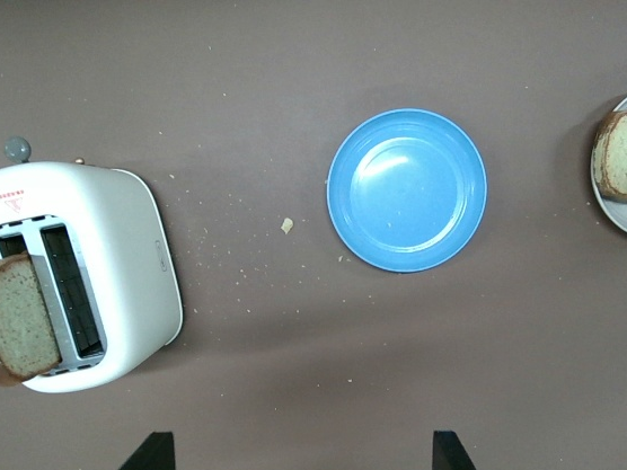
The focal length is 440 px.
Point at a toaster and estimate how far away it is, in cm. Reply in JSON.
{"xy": [85, 220], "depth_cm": 40.1}
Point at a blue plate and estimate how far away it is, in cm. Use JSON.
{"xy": [408, 180], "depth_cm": 55.2}
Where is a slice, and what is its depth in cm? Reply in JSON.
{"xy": [11, 340], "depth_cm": 36.6}
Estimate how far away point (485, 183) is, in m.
0.541
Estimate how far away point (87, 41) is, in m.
0.527
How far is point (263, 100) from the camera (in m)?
0.542
